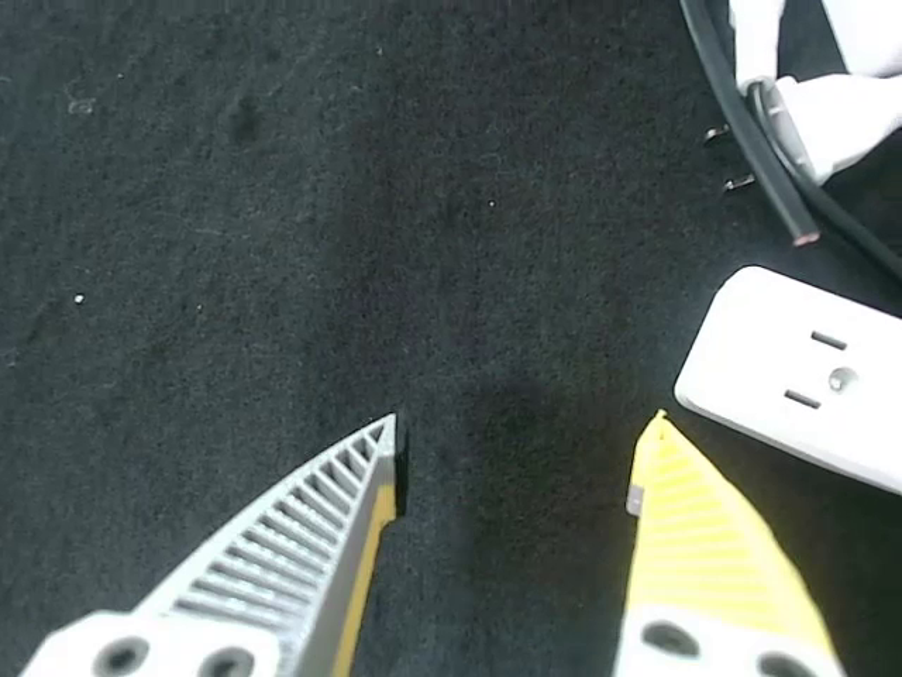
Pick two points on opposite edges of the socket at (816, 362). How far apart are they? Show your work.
Real span ≈ 2.9 cm
Edge pixels: (784, 448), (841, 298)
Span in the image = √((841 - 784)² + (448 - 298)²) = 160 px
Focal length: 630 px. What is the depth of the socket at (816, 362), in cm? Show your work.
Depth = focal length × real span / span in the image = 630 × 2.9 / 160 = 11.4 cm
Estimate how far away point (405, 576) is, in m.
0.139
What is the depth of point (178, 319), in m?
0.156
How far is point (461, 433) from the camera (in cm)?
14.1
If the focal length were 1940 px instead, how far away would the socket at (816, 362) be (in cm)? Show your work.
Depth = focal length × real span / span in the image = 1940 × 2.9 / 160 = 35.2 cm
